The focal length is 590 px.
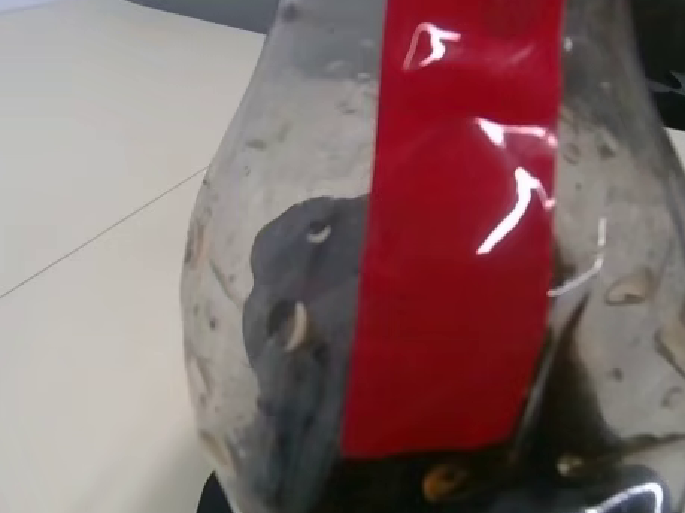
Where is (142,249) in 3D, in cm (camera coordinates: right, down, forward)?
(-11.5, -0.4, 34.2)

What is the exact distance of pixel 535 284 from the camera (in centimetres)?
8.6

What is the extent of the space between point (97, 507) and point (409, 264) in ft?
0.578

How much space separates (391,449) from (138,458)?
16.9 cm

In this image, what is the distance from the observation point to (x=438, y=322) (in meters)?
0.088

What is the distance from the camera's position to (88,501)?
0.207 meters

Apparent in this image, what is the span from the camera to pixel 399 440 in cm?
8.7

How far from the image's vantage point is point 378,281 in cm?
8.7

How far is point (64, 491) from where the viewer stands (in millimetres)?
210

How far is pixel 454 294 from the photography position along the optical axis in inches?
3.43

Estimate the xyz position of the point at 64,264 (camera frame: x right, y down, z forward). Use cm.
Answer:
(-15.1, 0.5, 32.3)

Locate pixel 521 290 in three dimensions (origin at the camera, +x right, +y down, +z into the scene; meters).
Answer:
(0.027, 0.005, 0.087)

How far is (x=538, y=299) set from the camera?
0.284ft

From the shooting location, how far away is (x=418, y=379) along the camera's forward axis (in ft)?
0.289
